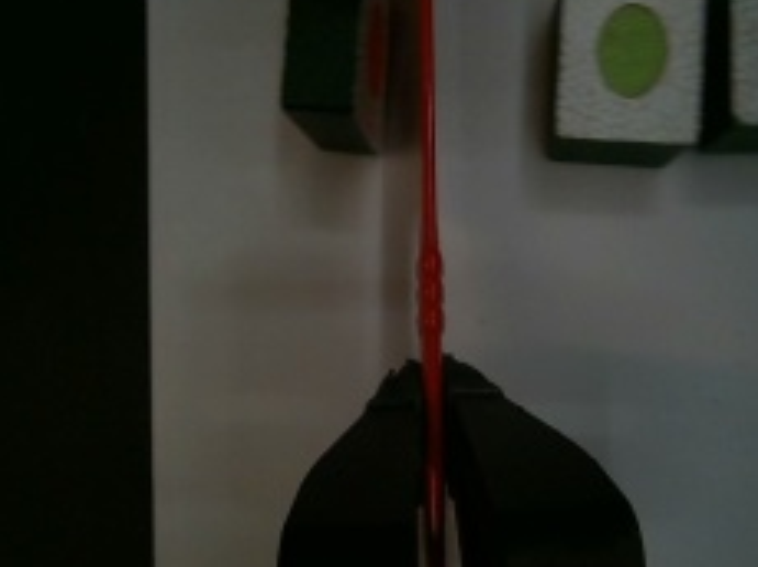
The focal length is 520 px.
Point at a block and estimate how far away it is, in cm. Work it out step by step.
Location: (627, 74)
Edge pixels: (558, 58), (699, 65)
Apparent size = √((699 - 558)² + (65 - 58)²) = 141 px
True size ≈ 3.4 cm
Depth = focal length × true size / apparent size = 520 × 3.4 / 141 = 12.5 cm
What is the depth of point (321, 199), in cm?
17.0
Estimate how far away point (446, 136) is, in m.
0.163
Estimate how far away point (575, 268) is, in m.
0.158
